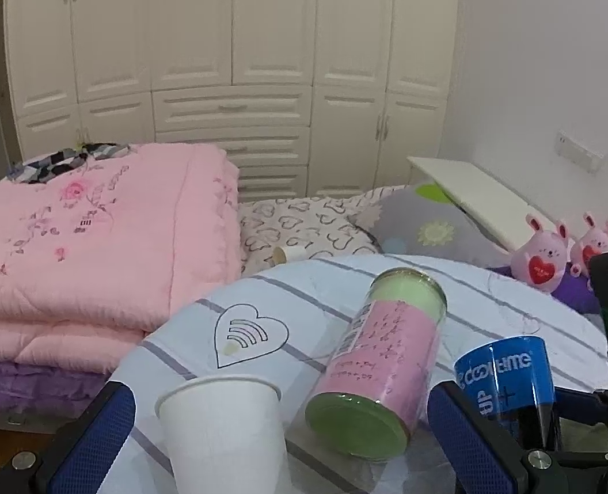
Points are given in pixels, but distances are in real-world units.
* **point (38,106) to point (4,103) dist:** 6 feet
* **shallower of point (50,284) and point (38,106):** point (50,284)
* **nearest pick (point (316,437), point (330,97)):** point (316,437)
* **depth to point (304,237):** 4 feet
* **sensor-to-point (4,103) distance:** 7 feet
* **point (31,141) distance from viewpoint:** 5 feet
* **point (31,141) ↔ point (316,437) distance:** 7 feet
